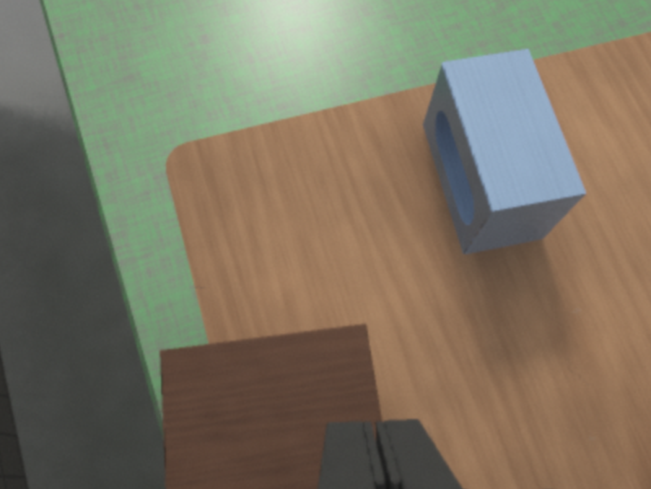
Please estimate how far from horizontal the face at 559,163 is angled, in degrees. about 0°
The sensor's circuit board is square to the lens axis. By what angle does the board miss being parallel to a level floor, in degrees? about 22°
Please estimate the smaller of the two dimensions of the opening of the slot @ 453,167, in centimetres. about 1.9 centimetres
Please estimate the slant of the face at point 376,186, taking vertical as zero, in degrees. about 90°
